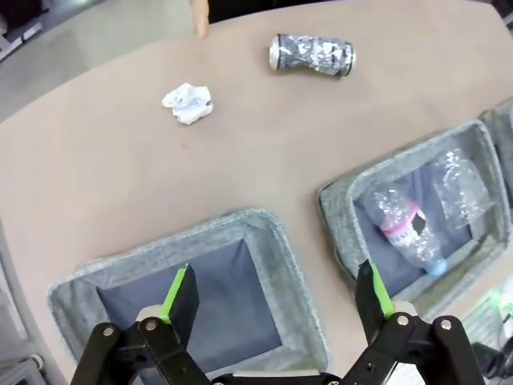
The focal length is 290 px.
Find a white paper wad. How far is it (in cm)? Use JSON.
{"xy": [187, 103], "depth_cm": 35.7}
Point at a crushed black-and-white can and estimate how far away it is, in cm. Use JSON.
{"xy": [313, 55], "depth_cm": 34.7}
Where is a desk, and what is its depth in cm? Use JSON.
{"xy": [121, 160], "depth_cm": 35.2}
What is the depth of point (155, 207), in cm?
35.3
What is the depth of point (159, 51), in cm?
36.8
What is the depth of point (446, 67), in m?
0.431
